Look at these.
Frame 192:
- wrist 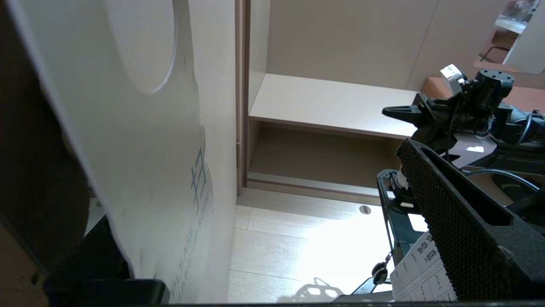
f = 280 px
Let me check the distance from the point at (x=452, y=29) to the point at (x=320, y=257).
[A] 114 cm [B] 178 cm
[A] 114 cm

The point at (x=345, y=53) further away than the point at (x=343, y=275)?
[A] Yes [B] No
[A] Yes

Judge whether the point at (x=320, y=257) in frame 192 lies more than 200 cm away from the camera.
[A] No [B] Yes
[A] No

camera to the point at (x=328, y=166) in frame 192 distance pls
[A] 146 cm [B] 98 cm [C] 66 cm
[A] 146 cm

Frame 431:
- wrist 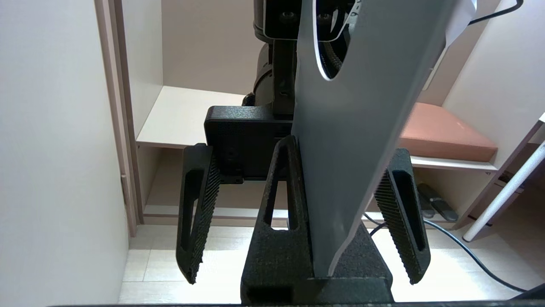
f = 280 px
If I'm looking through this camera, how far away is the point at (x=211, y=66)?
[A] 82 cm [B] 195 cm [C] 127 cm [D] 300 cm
[C] 127 cm

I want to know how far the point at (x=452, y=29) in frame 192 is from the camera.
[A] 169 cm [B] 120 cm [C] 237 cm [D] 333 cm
[B] 120 cm

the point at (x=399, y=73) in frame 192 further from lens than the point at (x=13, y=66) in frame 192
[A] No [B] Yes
[B] Yes

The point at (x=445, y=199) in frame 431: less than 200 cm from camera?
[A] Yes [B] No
[A] Yes

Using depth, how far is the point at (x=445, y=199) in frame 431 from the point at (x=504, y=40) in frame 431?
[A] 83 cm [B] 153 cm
[A] 83 cm

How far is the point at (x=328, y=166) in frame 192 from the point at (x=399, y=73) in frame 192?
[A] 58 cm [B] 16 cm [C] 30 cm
[A] 58 cm

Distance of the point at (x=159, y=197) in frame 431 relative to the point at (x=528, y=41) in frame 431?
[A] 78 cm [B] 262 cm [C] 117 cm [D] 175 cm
[D] 175 cm

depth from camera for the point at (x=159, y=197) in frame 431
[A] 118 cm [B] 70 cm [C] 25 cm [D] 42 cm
[A] 118 cm

